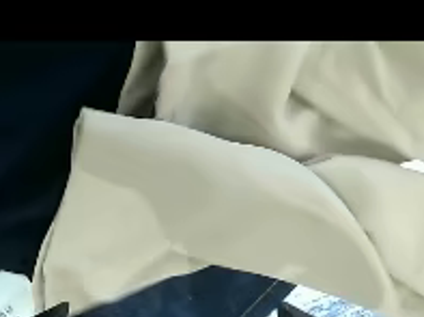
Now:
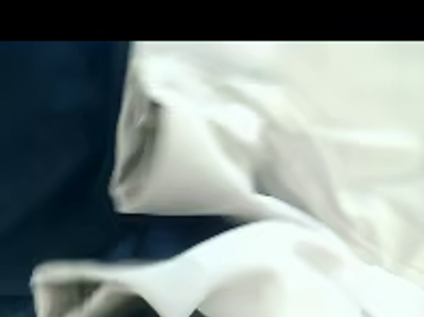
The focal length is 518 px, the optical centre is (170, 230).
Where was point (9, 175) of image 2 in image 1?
[15, 93]
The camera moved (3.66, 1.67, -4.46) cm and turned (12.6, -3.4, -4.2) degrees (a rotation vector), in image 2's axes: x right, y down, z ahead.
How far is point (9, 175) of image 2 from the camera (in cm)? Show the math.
In image 1: (15, 93)
Lens distortion: small
With the camera's turn undone = (15, 93) rotated by (-12.6, 3.4, 4.2) degrees = (59, 202)
Parallax in x = 59 - 9 = 50 px
Pixels from centre = 59 - 170 = -111 px
Depth = (focal length * move right - pixels from centre * move ahead) / parallax = (518 * 3.66 - (-111) * (-4.46)) / 50 = (1895.88 - 495.06) / 50 = 1400.82 / 50 = 28.0 cm
